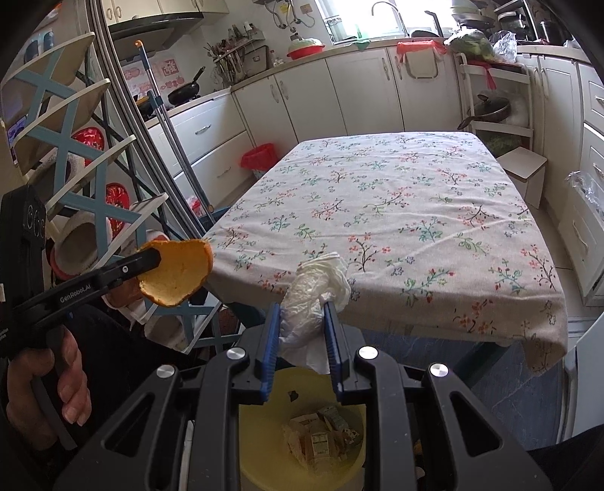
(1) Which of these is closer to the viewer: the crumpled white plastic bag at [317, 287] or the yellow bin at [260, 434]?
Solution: crumpled white plastic bag
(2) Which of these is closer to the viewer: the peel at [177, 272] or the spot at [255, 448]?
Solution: peel at [177, 272]
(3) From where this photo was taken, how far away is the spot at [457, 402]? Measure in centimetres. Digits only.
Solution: 5.0
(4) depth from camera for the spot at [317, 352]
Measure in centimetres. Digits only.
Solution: 11.4
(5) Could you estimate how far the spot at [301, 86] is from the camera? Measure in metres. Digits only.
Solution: 1.191
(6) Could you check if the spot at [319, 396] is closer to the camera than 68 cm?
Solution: Yep.
